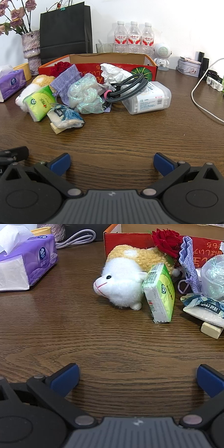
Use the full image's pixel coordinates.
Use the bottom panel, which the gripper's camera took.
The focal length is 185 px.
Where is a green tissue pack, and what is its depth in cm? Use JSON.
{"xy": [159, 294], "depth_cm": 18.8}
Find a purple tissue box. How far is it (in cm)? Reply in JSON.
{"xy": [21, 264], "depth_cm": 24.4}
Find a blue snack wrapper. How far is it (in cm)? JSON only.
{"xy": [211, 309], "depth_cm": 19.2}
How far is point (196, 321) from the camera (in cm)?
21.3
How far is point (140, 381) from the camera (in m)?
0.149
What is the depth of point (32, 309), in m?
0.231
